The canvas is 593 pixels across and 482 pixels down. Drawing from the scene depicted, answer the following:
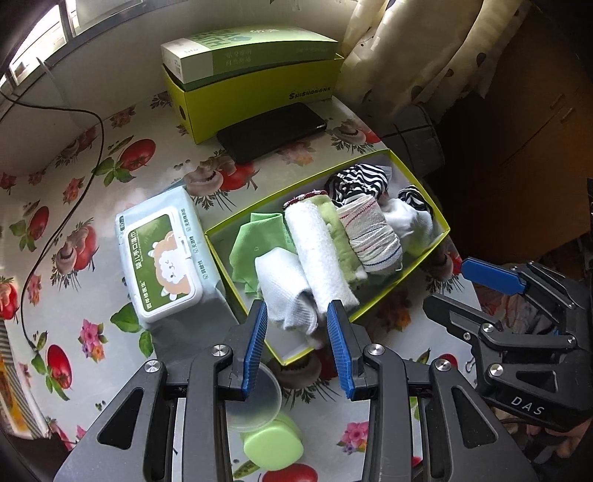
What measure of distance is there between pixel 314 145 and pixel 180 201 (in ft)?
0.715

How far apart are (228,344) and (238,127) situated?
12.38 inches

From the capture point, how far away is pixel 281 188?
0.938 feet

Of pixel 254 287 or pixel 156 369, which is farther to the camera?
pixel 254 287

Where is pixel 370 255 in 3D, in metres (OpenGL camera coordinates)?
(0.072, -0.006, -0.211)

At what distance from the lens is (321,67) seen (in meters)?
0.282

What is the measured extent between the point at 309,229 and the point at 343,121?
0.889 ft

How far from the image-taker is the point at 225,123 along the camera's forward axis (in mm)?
293

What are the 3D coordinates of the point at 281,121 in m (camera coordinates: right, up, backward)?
(-0.020, 0.199, -0.316)

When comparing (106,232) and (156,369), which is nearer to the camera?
(156,369)

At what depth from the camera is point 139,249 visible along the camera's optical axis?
0.560 ft

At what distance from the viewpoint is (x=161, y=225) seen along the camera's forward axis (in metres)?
0.181

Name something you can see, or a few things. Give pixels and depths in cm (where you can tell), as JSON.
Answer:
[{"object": "black phone", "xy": [271, 130], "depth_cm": 30.7}, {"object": "white towel roll", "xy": [319, 256], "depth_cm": 18.5}, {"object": "striped grey roll", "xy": [371, 237], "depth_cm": 20.6}, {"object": "shallow yellow-green box", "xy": [404, 163]}]

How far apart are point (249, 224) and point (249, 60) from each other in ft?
0.704

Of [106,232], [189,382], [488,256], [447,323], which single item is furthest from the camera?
[488,256]

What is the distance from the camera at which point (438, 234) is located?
0.945ft

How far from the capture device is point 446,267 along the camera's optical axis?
0.946 feet

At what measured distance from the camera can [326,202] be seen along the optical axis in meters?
0.244
